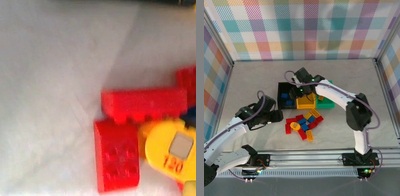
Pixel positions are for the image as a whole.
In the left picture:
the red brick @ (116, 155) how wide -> approx. 3.4 cm
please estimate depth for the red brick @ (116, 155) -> approx. 22.0 cm
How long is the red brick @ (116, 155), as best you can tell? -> approx. 5.5 cm
